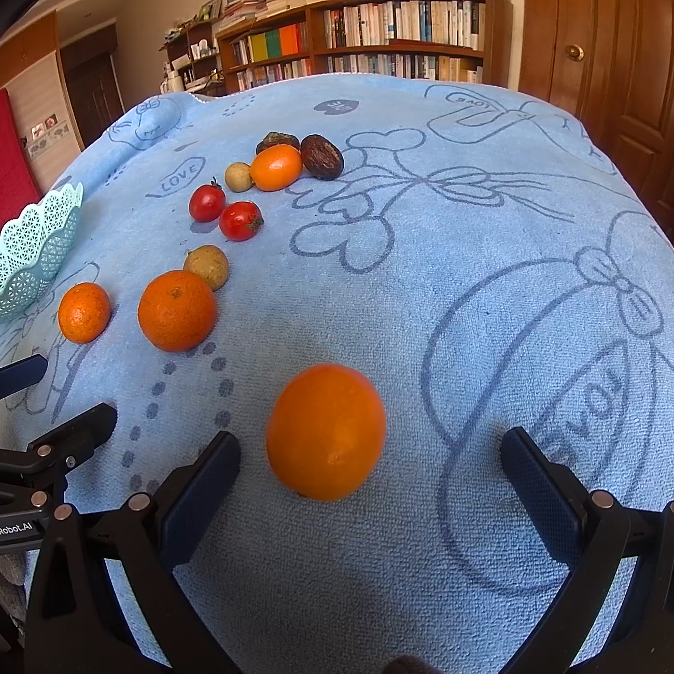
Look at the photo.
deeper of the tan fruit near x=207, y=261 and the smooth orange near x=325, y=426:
tan fruit
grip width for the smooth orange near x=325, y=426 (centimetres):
3
